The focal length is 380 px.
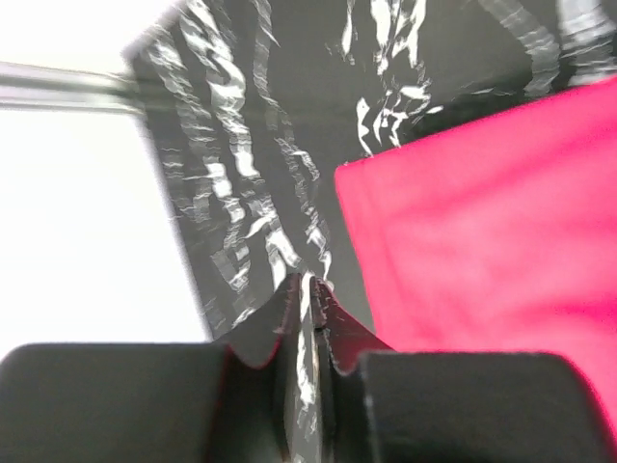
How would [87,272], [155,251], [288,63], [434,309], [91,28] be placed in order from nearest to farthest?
[434,309] → [288,63] → [91,28] → [87,272] → [155,251]

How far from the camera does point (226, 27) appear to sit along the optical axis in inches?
10.83

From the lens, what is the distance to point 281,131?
10.59 inches

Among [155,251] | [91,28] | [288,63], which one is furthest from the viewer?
[155,251]

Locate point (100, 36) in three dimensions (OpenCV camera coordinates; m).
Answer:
(-0.177, -0.168, 0.314)

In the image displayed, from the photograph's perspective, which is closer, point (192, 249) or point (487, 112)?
point (487, 112)

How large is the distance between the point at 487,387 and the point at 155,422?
30mm

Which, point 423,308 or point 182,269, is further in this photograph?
point 182,269

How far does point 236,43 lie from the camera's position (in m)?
0.273

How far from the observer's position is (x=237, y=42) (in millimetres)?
273

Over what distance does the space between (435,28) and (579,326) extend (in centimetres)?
17.1

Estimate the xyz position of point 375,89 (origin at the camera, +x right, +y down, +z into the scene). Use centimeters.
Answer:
(3.9, -8.8, 22.6)

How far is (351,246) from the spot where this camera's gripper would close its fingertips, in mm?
115

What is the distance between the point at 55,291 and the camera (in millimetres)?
324

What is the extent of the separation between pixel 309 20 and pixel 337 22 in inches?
0.81

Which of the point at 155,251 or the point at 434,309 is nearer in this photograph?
the point at 434,309

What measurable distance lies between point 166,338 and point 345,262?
0.241 m

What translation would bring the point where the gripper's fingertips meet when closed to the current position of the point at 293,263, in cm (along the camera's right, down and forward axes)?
(-1.1, 0.3, 14.1)

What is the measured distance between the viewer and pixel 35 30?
0.284 meters

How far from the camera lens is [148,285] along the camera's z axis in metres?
0.391

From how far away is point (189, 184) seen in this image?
1.099 feet

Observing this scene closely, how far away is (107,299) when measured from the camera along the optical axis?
0.358 meters

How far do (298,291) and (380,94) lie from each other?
0.150 m

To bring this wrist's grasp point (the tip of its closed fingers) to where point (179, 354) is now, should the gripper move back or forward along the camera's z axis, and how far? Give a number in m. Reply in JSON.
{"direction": "back", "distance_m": 0.110}

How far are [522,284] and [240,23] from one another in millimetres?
250

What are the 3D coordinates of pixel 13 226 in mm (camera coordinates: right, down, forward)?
(-246, -7, 308)

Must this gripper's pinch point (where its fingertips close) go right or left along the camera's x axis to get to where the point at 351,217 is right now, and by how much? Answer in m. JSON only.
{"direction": "right", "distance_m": 0.030}
